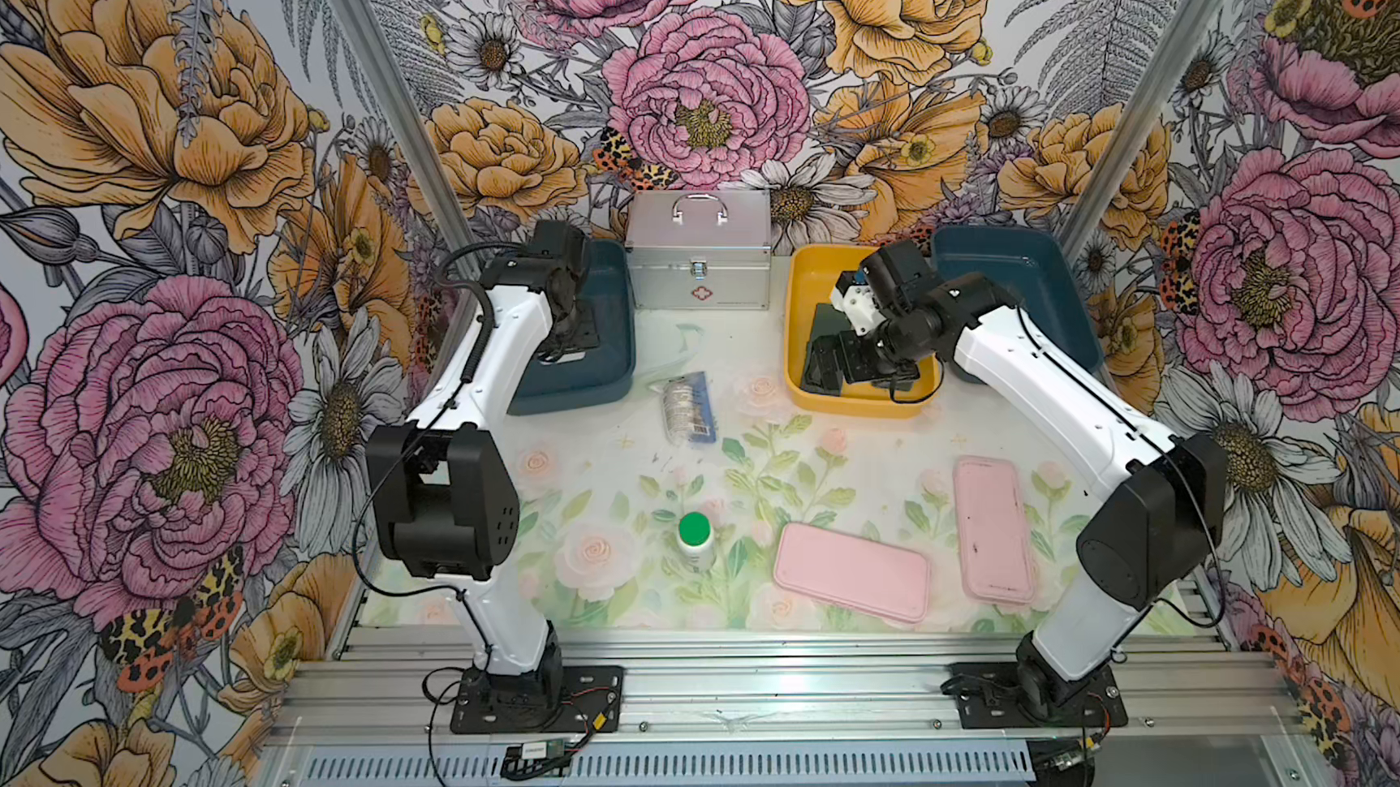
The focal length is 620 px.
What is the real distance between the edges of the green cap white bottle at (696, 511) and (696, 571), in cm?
8.4
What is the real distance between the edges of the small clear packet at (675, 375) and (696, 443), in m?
0.12
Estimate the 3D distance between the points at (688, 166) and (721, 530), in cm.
62.0
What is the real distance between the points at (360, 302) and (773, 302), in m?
0.67
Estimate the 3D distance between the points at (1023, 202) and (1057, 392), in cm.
77.3
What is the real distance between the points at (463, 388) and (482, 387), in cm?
1.4
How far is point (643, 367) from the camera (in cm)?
107.7
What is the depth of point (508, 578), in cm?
58.4
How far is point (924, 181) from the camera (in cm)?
113.1
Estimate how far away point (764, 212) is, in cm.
110.2
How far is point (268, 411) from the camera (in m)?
0.73
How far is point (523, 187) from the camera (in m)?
1.14
